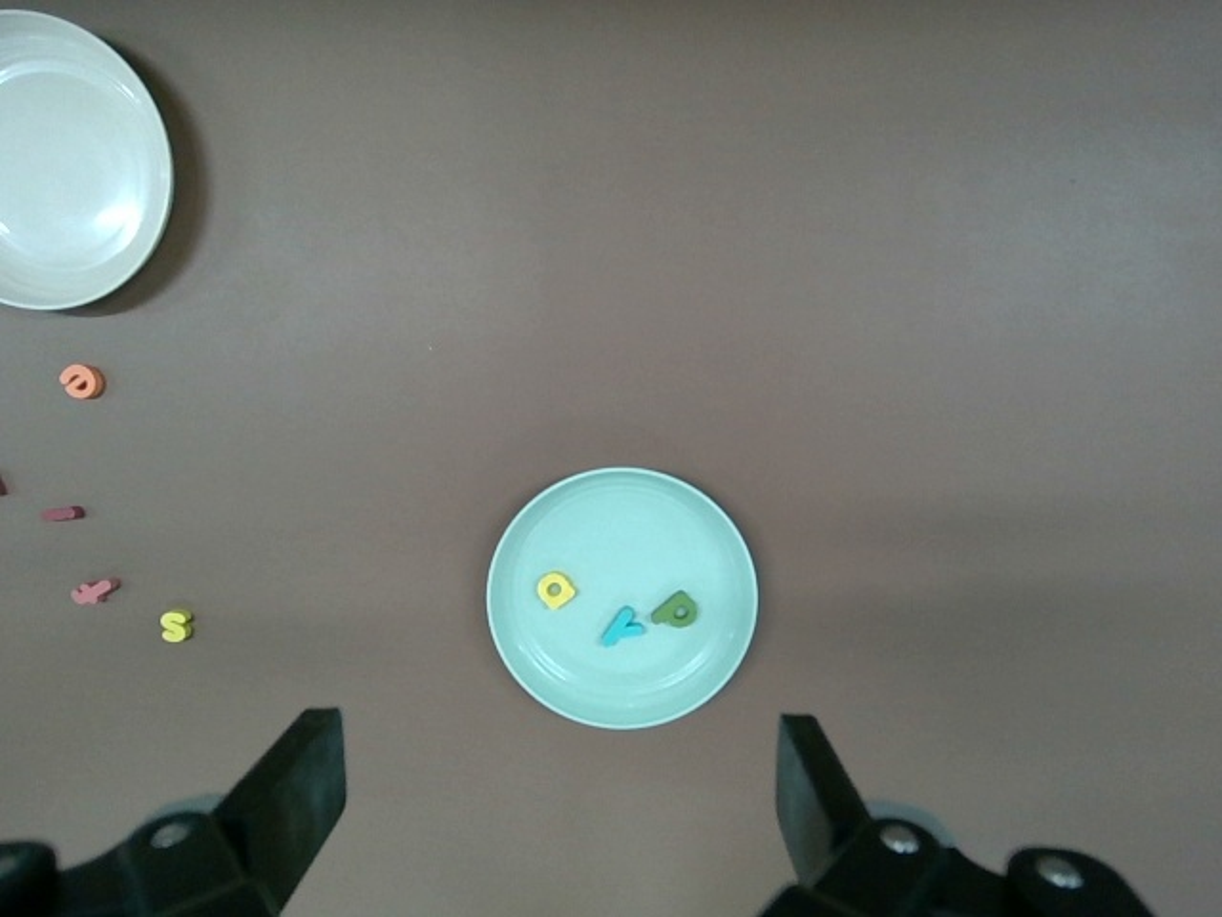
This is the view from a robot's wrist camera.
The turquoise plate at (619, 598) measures 8 inches across.
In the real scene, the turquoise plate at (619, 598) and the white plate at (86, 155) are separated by 20 inches, point to point.
